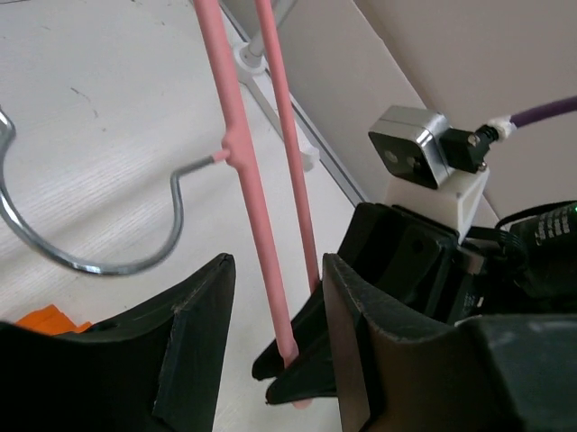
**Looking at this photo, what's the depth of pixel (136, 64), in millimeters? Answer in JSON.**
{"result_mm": 457}

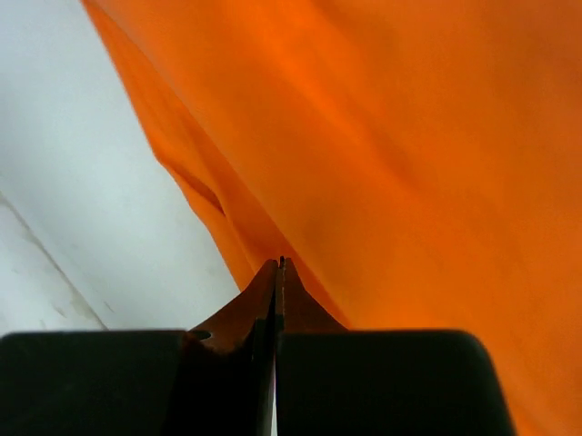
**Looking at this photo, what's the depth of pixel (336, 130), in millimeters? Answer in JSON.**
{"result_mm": 207}

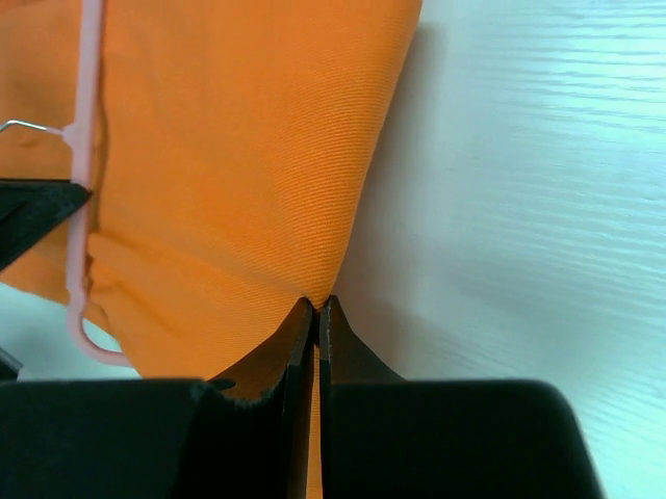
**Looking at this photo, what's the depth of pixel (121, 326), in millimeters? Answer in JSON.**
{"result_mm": 275}

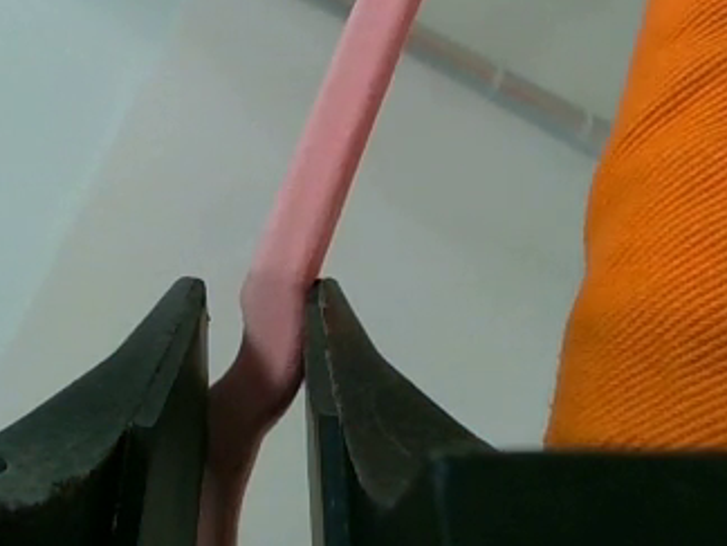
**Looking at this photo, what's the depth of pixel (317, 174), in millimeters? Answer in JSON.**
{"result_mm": 138}

